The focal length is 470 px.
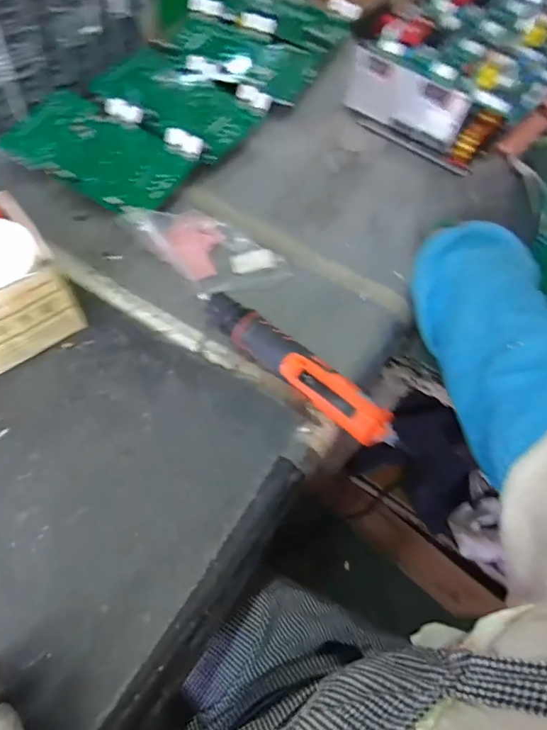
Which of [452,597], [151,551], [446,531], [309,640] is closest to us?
[151,551]

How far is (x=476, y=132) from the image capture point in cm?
68.1

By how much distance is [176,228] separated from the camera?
56.7 cm

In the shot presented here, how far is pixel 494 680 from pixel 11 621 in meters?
0.360

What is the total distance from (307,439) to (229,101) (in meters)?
0.505

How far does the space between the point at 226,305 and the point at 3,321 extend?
8.51 inches

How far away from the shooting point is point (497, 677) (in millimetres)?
240

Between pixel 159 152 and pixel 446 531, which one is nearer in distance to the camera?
pixel 159 152

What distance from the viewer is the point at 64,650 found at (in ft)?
1.212

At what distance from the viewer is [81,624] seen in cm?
37.9

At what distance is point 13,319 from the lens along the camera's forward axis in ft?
1.411

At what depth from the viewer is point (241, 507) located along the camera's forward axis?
1.408 ft

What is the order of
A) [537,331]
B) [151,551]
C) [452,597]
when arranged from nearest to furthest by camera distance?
[537,331] → [151,551] → [452,597]

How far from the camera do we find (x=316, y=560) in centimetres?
133.0

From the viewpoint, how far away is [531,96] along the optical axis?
0.667 metres

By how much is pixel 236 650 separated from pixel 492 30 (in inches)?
37.04

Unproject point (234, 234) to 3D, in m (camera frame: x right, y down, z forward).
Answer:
(-0.047, -0.158, 0.570)

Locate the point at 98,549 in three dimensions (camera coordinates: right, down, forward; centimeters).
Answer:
(-15.4, 16.2, 40.5)

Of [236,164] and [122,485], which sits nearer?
[122,485]

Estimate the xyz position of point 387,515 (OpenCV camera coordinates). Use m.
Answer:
(0.232, 0.308, 0.953)

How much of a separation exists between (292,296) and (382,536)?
71.9 centimetres

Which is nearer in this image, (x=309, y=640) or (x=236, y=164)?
(x=309, y=640)

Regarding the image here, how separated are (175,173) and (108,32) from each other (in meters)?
0.262
